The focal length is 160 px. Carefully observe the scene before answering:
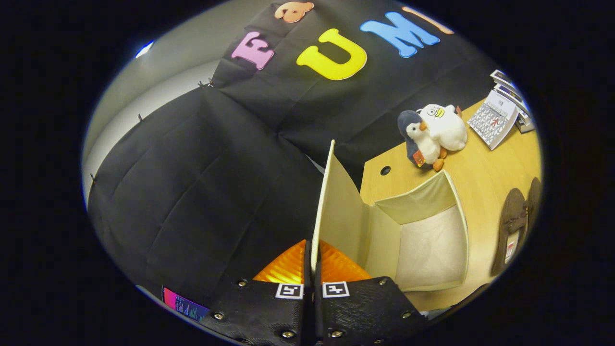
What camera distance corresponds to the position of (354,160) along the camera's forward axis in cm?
94.2

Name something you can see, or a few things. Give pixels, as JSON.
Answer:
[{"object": "box", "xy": [459, 226]}, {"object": "lid", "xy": [336, 202]}, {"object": "desk calendar", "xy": [495, 117]}, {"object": "wooden worktop", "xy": [480, 168]}]

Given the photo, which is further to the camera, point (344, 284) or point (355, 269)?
point (355, 269)

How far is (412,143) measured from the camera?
0.426 meters

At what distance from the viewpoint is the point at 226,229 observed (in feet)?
1.994

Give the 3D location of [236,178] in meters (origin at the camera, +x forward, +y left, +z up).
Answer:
(0.722, 0.374, 0.004)

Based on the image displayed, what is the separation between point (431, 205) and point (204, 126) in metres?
1.064

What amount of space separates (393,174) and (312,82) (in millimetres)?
648

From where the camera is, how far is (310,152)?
3.318 feet

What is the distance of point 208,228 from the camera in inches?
21.99

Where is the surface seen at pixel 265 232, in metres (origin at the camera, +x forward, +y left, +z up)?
(0.707, 0.227, -0.298)

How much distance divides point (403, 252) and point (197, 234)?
763 millimetres

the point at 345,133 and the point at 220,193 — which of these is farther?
the point at 345,133

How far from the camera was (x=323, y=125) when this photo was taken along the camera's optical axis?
33.09 inches

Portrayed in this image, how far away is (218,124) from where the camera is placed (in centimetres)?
74.4

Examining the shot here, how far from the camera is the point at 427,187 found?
269mm

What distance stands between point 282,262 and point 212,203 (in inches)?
26.57

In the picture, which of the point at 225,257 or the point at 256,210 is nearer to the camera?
the point at 225,257
